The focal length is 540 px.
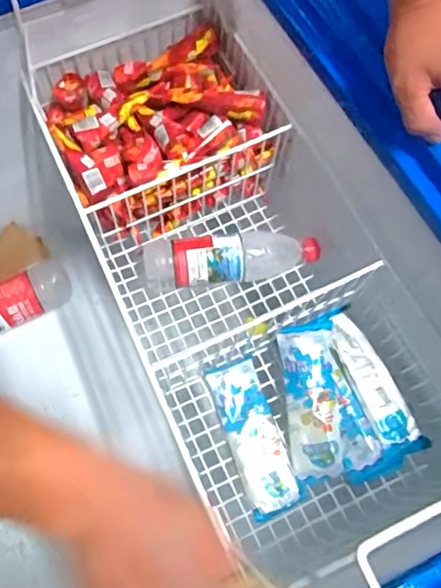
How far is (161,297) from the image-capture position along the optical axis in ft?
2.388

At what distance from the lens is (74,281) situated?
1040mm

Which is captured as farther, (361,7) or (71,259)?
(71,259)

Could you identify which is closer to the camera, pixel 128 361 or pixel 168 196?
pixel 168 196

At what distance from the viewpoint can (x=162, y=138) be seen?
2.118 feet

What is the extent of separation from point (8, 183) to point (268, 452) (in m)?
0.569

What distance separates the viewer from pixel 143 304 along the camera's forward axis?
2.369ft

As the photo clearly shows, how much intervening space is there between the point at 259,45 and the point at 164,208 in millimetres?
228

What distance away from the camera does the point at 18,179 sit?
84.2 cm

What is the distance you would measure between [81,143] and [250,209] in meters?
0.257

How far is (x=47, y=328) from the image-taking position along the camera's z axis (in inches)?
39.88

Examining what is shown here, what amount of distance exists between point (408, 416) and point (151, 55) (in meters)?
0.581

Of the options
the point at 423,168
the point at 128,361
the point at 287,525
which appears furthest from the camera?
the point at 128,361

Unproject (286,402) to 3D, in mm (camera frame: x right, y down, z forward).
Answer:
(76, 128, 668)

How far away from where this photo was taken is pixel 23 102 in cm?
70.5

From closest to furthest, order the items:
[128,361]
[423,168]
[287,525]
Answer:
[423,168] < [287,525] < [128,361]

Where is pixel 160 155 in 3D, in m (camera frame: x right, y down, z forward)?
(-0.076, -0.173, 0.658)

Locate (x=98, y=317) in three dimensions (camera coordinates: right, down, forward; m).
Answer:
(-0.235, 0.043, 1.027)

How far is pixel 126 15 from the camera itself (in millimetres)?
658

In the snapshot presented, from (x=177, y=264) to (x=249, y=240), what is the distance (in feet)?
0.333

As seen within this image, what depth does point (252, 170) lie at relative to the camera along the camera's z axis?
70.5cm

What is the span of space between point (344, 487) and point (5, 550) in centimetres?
56.4
